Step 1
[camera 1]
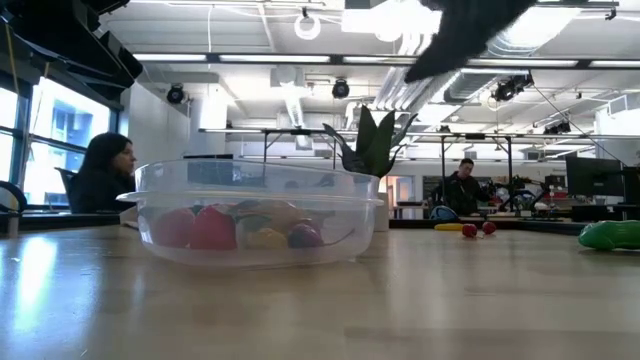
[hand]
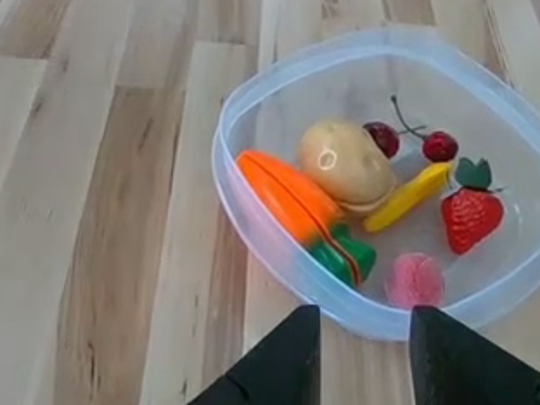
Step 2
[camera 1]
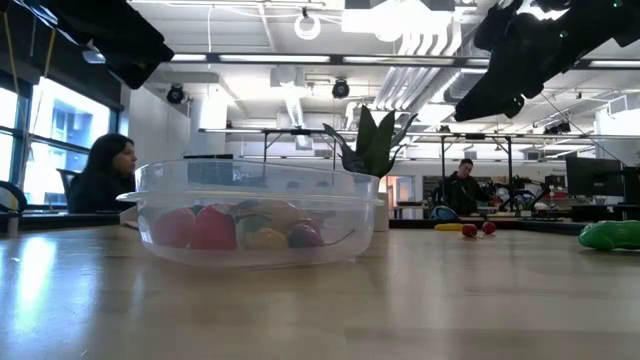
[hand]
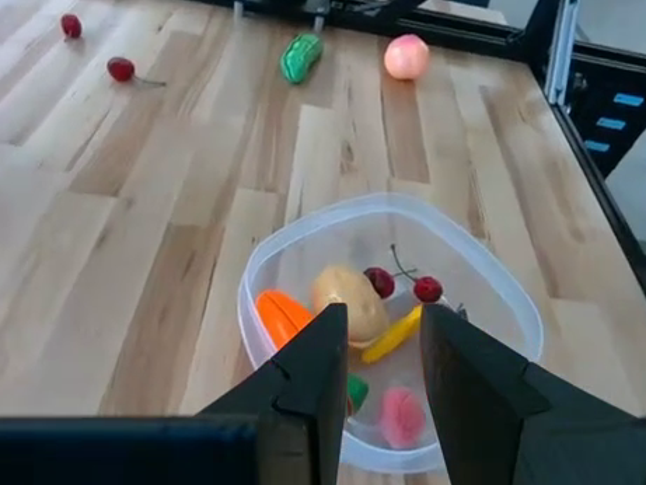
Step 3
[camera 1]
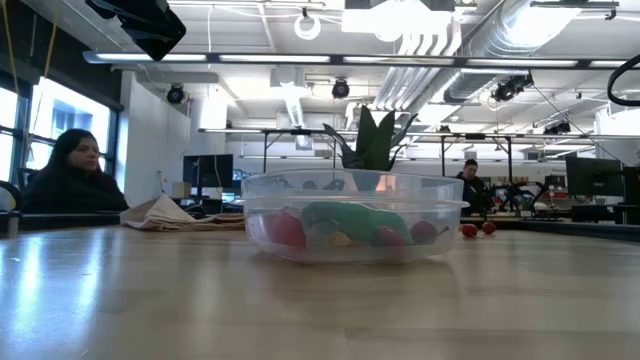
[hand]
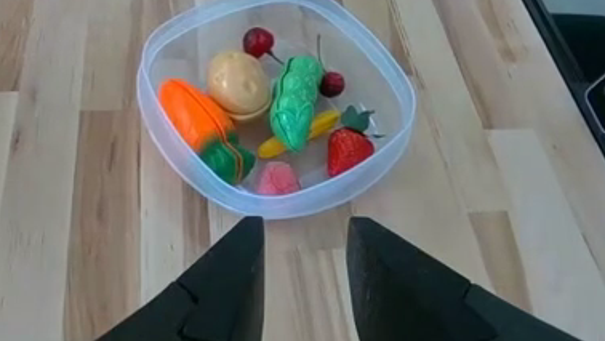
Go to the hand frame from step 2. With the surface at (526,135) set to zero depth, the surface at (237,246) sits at -179 mm.
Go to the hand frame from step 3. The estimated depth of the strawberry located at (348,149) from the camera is 353 mm.
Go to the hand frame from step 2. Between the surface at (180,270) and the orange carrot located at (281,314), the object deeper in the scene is the surface at (180,270).
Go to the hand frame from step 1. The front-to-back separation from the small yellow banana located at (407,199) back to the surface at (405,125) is 47 mm.
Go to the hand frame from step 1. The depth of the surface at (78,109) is 353 mm.
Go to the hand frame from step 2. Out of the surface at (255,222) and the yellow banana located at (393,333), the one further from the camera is the surface at (255,222).
